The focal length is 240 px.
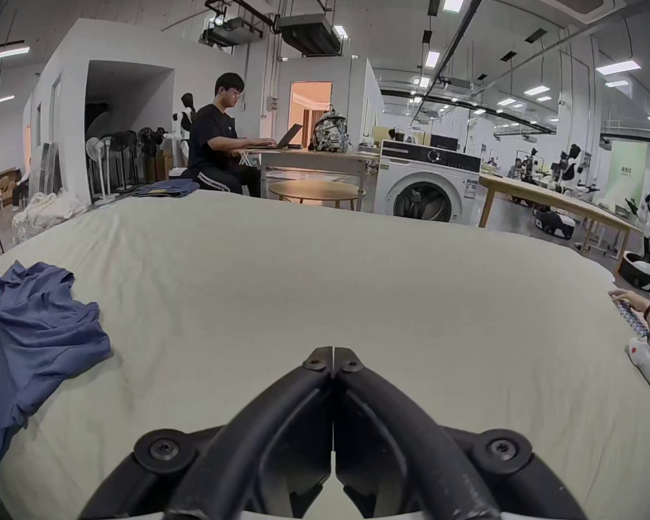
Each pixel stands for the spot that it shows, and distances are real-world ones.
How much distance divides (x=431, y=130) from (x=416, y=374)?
27.396 ft

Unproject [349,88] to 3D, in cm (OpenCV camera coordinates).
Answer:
(58.8, -425.5, 507.8)

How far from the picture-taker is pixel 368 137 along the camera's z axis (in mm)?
6048

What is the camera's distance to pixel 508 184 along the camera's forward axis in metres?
1.101

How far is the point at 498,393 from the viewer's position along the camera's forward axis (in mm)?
234

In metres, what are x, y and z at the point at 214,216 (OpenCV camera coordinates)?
(-0.356, -0.136, 0.728)

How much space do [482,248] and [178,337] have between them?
0.789m

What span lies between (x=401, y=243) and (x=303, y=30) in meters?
5.536

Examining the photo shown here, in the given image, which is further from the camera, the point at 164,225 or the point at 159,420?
the point at 164,225

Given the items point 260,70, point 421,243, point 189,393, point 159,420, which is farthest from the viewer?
point 260,70

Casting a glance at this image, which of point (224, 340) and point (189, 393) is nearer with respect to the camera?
point (189, 393)

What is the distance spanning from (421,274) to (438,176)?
951mm

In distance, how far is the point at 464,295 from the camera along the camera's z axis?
0.431m

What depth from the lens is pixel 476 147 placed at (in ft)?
20.577

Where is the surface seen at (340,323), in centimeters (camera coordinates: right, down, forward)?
(2.3, 9.6, 35.8)

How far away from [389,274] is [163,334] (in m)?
0.423

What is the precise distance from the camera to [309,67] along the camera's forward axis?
196.91 inches

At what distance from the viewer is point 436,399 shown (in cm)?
24.0

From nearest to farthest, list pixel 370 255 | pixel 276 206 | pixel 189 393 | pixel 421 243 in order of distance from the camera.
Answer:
pixel 189 393
pixel 370 255
pixel 421 243
pixel 276 206

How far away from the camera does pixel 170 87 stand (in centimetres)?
336.0

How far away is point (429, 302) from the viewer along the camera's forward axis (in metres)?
0.411

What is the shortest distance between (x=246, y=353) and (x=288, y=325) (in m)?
0.077

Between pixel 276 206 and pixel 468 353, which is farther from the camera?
pixel 276 206
